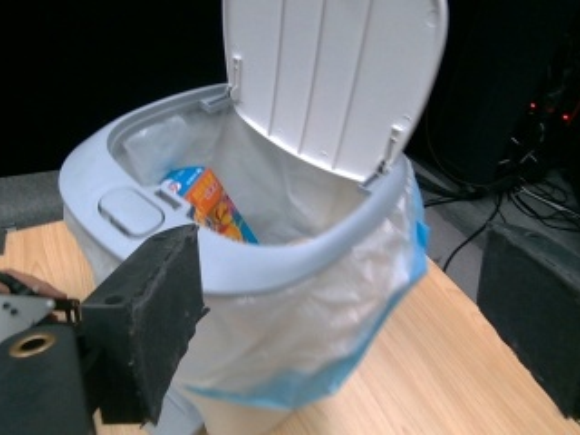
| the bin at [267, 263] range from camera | 19.0 centimetres |
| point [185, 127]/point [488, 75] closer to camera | Point [185, 127] |
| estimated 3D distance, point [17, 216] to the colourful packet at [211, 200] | 147.9 centimetres |
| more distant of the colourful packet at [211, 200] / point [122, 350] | The colourful packet at [211, 200] |
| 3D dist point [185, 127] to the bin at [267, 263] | 17.6 centimetres |
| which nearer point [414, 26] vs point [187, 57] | Point [414, 26] |
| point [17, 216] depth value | 146.2 centimetres |
